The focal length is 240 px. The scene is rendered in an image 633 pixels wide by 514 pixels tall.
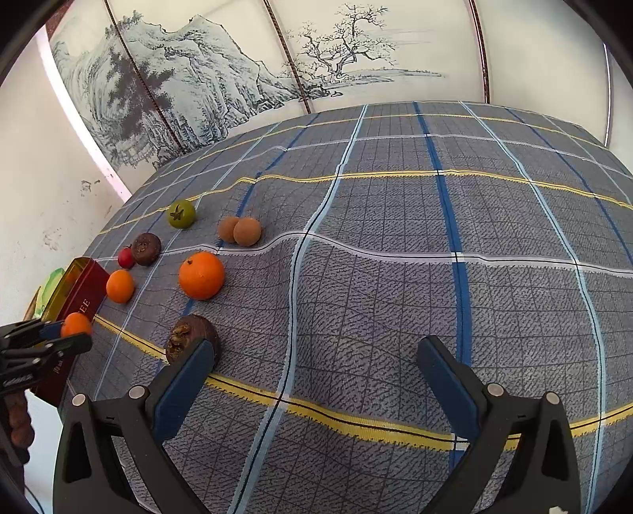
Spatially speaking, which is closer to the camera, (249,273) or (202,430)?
(202,430)

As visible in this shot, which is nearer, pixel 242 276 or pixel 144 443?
pixel 144 443

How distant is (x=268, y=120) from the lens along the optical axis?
2.037 ft

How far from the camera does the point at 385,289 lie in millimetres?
140

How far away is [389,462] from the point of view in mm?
76

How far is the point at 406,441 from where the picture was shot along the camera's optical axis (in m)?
0.080

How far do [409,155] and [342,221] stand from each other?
0.130 m

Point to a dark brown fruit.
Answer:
(186, 340)

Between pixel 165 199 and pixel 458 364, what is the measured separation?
1.672ft

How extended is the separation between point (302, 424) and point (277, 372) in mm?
34

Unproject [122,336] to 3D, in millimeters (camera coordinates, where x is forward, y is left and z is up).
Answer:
(187, 200, -70)

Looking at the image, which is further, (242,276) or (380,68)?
(380,68)

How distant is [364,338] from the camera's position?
0.361ft

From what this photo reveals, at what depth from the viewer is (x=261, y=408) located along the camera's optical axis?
11.4 cm

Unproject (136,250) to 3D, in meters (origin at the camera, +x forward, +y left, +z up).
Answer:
(0.240, 0.219, 0.023)

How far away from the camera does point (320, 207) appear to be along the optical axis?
0.207 metres

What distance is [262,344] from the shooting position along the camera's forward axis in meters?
0.141

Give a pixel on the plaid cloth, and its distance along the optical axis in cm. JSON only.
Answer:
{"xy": [396, 277], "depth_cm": 14.3}

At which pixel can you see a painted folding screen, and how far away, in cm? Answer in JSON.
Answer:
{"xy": [237, 71], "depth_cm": 49.8}

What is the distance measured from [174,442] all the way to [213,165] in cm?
46.6
